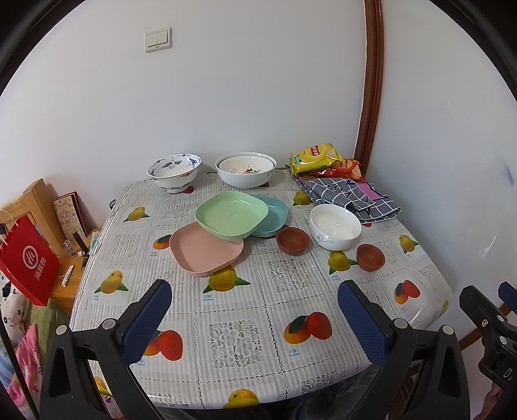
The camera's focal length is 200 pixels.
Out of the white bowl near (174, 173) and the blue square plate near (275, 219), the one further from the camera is the white bowl.
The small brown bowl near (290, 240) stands 27 millimetres high.
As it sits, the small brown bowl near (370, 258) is 30 millimetres tall.
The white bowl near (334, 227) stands 59 millimetres high.
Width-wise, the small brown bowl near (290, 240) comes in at 72 millimetres.
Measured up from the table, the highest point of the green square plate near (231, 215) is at 57 millimetres.
